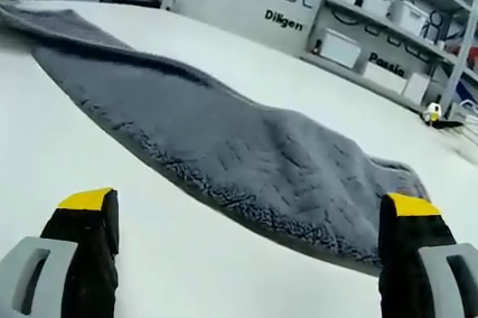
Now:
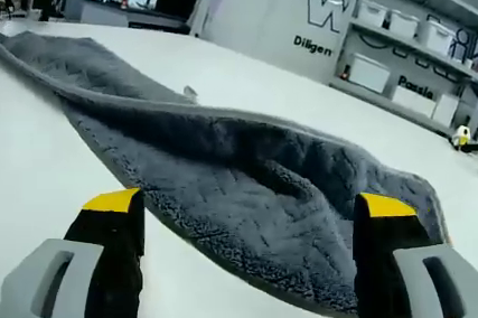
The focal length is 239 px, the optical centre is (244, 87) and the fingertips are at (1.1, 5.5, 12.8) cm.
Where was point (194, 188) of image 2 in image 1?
[213, 158]
